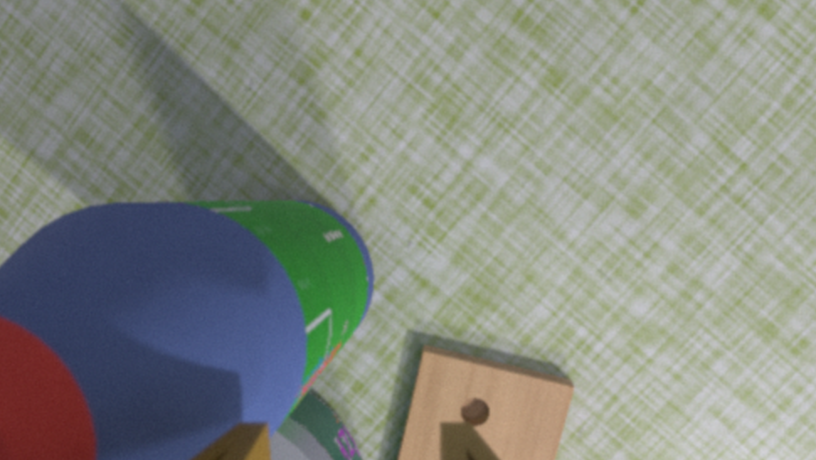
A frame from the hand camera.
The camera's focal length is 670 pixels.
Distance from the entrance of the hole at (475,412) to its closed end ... 7 millimetres
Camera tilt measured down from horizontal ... 85°
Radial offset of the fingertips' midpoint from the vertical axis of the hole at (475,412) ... 38 millimetres
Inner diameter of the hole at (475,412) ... 9 millimetres
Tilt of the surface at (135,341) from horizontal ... 68°
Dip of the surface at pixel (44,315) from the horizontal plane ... 68°
